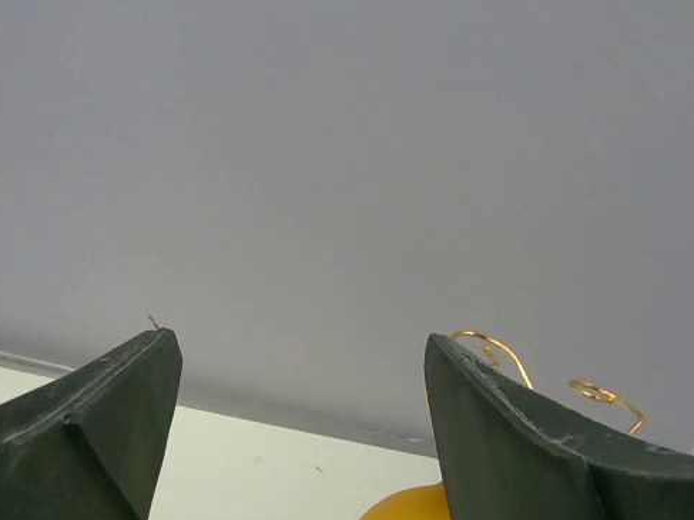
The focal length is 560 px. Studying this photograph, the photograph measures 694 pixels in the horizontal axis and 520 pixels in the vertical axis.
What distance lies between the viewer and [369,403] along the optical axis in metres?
0.825

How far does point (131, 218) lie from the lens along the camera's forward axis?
660mm

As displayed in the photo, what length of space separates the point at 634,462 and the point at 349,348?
0.722 metres

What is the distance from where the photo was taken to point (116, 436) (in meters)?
0.102

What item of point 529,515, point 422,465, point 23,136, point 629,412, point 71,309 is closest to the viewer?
point 529,515

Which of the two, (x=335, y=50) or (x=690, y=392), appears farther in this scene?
(x=690, y=392)

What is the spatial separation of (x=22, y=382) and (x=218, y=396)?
25.4cm

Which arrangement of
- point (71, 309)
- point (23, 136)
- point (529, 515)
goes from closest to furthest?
point (529, 515) → point (23, 136) → point (71, 309)

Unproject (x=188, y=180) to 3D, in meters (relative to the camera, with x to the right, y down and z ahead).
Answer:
(-0.187, -0.094, 0.651)

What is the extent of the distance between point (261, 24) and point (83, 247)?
0.337m

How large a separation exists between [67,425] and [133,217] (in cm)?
62.1

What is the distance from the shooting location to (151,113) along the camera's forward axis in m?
0.615

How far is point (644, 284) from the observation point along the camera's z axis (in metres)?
0.804

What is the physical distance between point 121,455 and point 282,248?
1.976 ft

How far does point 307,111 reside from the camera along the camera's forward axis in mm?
638

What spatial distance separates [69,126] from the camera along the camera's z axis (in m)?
0.607

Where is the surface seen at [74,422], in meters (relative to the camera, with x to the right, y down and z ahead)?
(-0.043, 0.026, 0.084)

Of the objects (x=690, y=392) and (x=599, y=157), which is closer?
(x=599, y=157)

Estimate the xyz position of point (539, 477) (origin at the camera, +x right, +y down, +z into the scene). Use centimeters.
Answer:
(2.5, 2.8, 7.2)

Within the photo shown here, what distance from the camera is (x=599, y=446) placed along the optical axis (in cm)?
7.5

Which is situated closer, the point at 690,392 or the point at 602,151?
the point at 602,151

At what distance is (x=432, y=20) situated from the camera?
2.019 ft

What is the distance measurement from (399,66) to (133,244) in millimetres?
379
